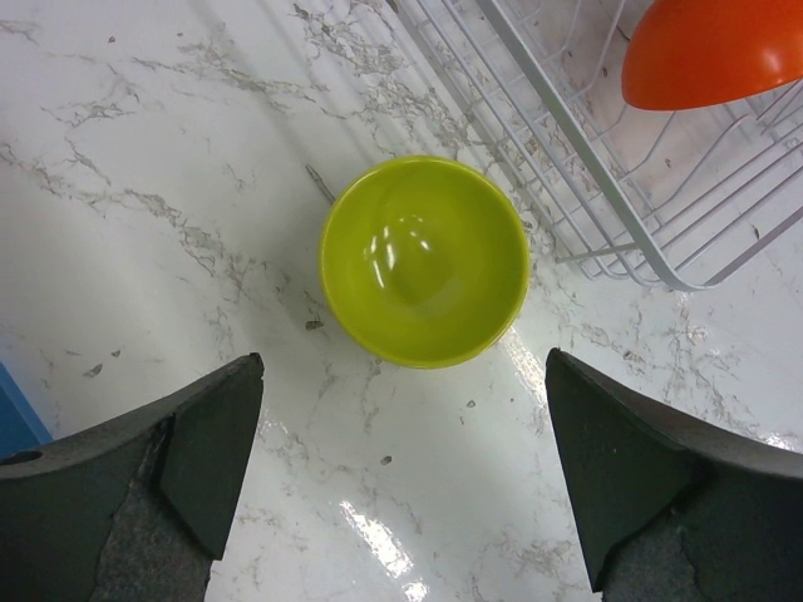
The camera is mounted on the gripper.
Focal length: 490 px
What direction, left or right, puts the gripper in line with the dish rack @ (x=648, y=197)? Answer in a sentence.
With respect to the fingers, the dish rack @ (x=648, y=197) is located on the right.
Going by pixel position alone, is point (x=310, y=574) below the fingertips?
Yes.
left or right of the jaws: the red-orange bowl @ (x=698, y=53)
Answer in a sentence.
To center on the red-orange bowl @ (x=698, y=53), the arm must translate right.
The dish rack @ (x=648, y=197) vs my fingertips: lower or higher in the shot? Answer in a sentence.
The dish rack @ (x=648, y=197) is higher in the shot.
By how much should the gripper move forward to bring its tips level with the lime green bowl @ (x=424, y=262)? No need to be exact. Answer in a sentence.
Moving straight along its axis, the tool tip reaches the level of the lime green bowl @ (x=424, y=262) after 13 cm.
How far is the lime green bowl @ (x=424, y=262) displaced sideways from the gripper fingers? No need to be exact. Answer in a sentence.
Measured sideways from the fingers, the position of the lime green bowl @ (x=424, y=262) is 1 cm right.
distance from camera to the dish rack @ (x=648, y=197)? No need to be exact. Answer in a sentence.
The camera sees the dish rack @ (x=648, y=197) at a depth of 34 cm.
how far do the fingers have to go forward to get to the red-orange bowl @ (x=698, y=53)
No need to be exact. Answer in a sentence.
The forward offset of the red-orange bowl @ (x=698, y=53) from the gripper's fingertips along the gripper's pointing direction is 17 cm.
